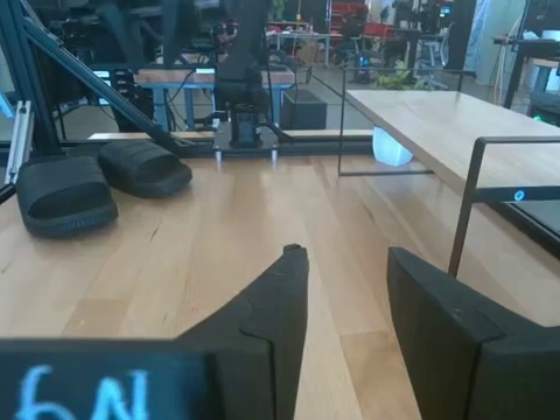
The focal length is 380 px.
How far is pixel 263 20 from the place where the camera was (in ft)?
2.144

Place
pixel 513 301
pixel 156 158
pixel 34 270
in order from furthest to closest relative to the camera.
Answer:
pixel 156 158 → pixel 34 270 → pixel 513 301

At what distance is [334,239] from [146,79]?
5.909 feet

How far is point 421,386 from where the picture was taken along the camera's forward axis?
0.078 metres

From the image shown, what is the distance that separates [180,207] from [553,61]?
153.96 inches

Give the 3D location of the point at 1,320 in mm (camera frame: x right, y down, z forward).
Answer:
(-253, 101, 366)

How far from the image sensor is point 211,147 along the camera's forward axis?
2.519 feet

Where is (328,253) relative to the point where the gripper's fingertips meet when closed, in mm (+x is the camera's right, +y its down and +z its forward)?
(39, 34, 343)

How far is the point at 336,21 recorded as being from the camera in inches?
149.89

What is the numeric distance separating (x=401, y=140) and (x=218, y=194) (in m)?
0.318

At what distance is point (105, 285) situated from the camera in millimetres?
407

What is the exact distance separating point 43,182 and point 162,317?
0.276 metres

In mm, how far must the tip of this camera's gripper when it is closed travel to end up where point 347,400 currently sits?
210

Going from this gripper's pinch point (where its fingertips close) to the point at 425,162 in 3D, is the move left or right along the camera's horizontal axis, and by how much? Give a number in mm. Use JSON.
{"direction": "right", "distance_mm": 109}

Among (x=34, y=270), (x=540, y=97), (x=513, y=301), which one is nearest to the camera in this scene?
(x=513, y=301)

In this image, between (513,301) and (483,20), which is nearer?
(513,301)

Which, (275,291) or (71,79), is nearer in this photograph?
(275,291)

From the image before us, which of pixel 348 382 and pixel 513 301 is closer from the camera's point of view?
pixel 348 382

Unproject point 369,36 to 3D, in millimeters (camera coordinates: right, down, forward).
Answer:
(916, -1771, 3776)

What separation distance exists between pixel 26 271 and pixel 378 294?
381 millimetres

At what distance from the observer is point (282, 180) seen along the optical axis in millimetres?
659

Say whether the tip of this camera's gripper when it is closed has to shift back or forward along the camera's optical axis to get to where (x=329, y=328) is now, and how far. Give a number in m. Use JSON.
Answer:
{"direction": "forward", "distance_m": 0.233}

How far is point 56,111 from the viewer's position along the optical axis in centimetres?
71.9

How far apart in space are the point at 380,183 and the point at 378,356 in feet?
1.246

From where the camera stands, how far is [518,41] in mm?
3187

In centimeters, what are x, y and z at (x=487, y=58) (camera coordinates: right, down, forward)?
(207.8, -151.7, 359.0)

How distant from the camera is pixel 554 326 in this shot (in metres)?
0.329
